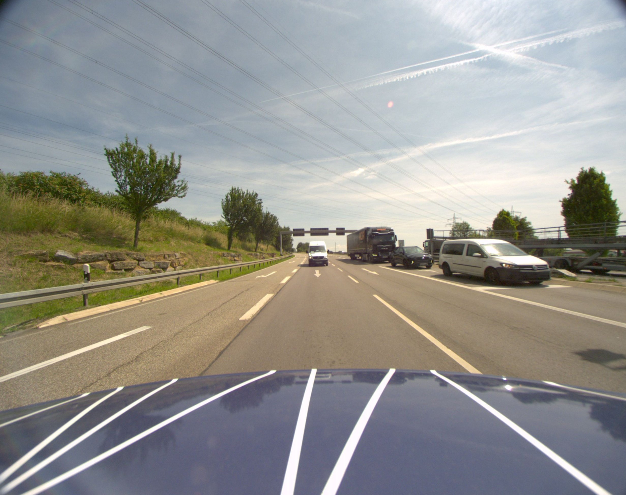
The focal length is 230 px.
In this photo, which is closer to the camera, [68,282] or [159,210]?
[68,282]

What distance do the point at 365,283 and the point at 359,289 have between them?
5.62 feet

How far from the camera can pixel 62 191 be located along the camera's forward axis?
1191 centimetres

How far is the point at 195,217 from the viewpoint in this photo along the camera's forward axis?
26803 millimetres

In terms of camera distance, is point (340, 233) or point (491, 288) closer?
point (491, 288)

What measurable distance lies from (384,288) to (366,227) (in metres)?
17.2

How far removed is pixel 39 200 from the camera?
11356 millimetres

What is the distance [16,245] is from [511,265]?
17952 mm

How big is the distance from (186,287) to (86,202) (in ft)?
26.8

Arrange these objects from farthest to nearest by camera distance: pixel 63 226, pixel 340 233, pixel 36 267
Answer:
pixel 340 233 → pixel 63 226 → pixel 36 267

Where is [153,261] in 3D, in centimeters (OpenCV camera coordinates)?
(-829, 72, 1213)

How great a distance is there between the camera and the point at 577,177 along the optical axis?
888 inches

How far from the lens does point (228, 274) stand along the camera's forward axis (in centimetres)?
1750

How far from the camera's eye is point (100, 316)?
657cm

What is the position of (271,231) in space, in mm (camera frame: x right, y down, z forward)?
(-6489, -2438, 36946)

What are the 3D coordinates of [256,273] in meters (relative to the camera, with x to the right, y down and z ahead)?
(-4.45, 2.09, 18.36)

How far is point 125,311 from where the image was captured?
7.16 meters

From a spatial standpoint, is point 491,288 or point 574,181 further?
point 574,181

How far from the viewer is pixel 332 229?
59715 millimetres

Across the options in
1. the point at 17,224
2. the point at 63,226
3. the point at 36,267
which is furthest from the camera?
the point at 63,226

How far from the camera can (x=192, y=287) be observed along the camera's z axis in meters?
10.9

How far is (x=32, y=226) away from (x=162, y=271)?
4971mm

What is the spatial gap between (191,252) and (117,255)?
22.4ft
